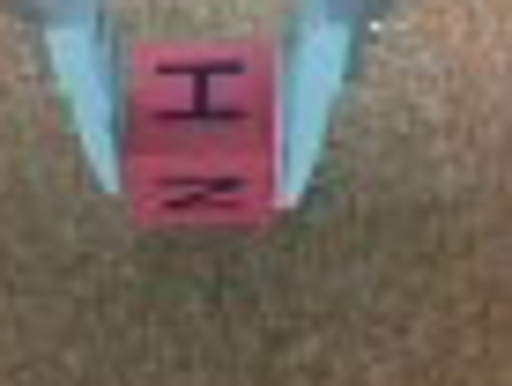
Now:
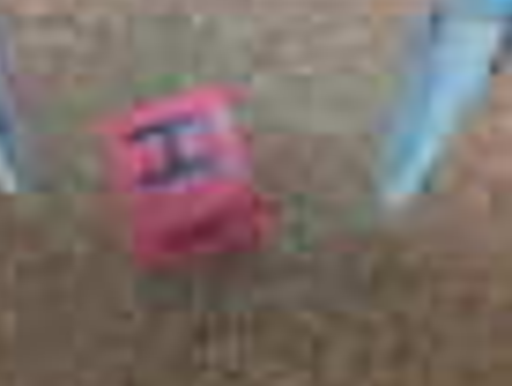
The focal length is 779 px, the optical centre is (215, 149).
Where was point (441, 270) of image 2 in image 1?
[504, 218]
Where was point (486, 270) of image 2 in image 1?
out of view
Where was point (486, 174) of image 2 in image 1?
out of view
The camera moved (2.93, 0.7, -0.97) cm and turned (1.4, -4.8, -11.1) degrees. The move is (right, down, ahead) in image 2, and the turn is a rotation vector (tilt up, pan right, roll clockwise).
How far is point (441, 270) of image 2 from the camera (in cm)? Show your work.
Match in image 1: (504, 218)
Lens distortion: small
Without the rotation = (504, 218) rotated by (-1.4, 4.8, 11.1) degrees = (560, 303)
Disparity in x = 560 - 441 = 119 px
Pixels from centre = 560 - 215 = 345 px
Depth = (focal length * move right - pixels from centre * move ahead) / disparity = (779 * 2.93 - 345 * (-0.97)) / 119 = (2282.47 - (-334.65)) / 119 = 2617.12 / 119 = 22.0 cm
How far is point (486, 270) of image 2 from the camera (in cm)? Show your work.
Match in image 1: out of view, so can't triangulate
Depth ≈ 22.1 cm
